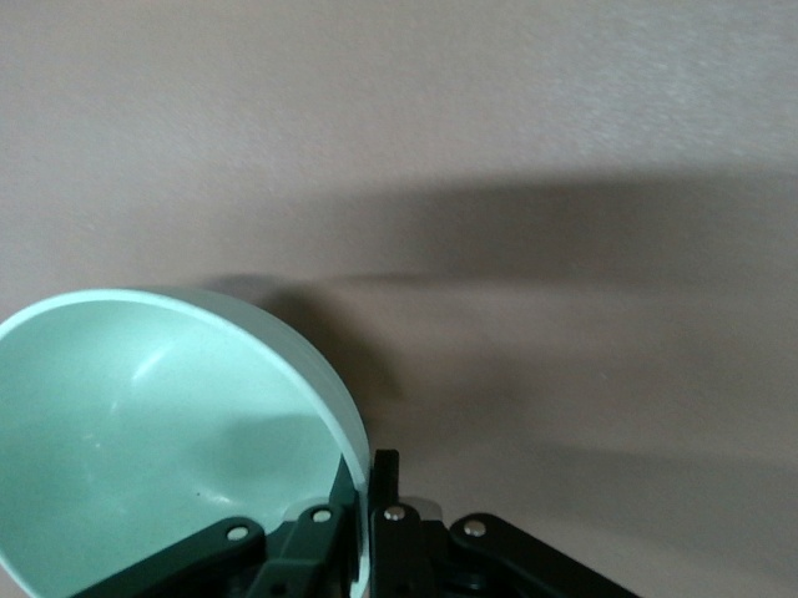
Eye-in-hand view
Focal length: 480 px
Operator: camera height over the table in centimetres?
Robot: 14.3
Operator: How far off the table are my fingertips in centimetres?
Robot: 1.6
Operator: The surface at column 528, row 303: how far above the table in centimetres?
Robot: 0.0
